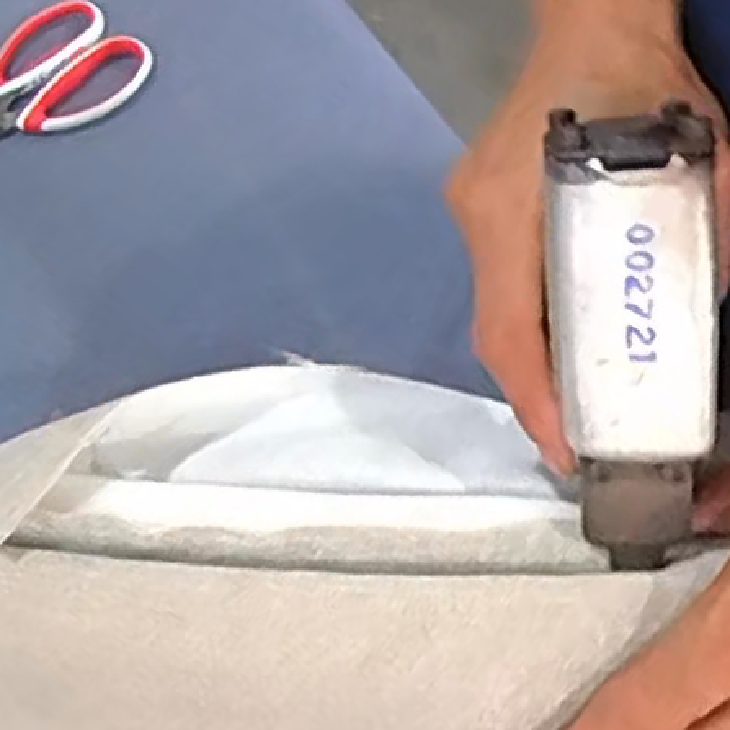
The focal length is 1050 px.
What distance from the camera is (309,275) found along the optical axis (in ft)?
1.966

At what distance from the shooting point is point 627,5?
0.333m

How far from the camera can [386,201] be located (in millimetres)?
623

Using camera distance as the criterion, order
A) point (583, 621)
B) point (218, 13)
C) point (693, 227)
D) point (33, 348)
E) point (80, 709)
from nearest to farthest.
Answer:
point (693, 227), point (583, 621), point (80, 709), point (33, 348), point (218, 13)

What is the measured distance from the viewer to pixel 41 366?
0.570m

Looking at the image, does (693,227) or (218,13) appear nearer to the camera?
(693,227)

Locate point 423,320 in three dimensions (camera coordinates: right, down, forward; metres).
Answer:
(0.031, -0.026, 0.581)

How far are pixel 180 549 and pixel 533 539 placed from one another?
0.354 feet

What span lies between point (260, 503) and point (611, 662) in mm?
113

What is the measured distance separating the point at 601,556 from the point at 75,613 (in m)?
0.162

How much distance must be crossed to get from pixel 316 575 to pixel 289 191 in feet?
1.112

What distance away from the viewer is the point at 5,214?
610mm

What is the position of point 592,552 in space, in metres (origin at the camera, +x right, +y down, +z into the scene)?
(0.067, 0.054, 0.333)

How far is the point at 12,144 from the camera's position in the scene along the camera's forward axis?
63.1cm

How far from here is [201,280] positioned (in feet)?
1.944

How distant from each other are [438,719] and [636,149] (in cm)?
18.6

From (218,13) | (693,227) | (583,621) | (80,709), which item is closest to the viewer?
(693,227)

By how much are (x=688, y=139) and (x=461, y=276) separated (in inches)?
13.13

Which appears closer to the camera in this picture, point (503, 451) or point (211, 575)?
point (211, 575)

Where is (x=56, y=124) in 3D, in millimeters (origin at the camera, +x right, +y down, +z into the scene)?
(-195, -151, 638)

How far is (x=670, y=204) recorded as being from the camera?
27.1 cm

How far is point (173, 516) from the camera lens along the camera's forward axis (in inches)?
13.32
